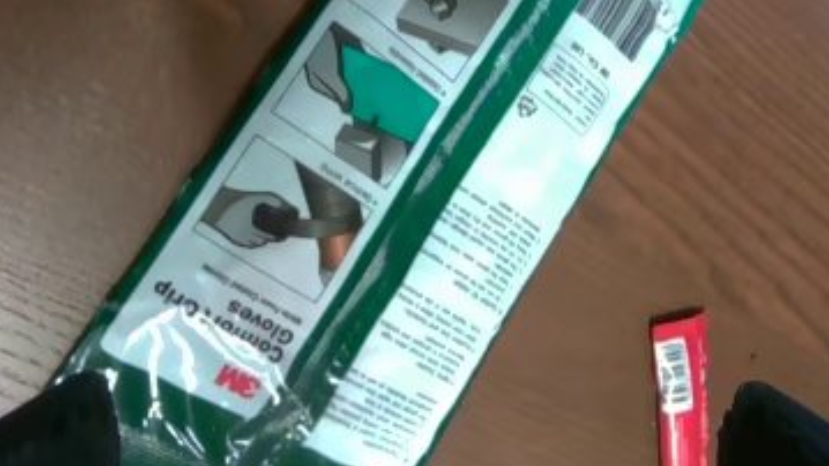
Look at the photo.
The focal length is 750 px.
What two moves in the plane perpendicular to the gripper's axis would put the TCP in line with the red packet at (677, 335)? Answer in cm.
11.6 cm right and 15.2 cm down.
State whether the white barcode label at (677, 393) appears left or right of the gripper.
Right.
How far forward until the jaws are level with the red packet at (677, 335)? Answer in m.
0.201 m.
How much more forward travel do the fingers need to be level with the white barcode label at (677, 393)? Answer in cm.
19.0 cm.
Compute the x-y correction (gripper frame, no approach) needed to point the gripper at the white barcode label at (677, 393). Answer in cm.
11.7 cm right and 17.7 cm down.
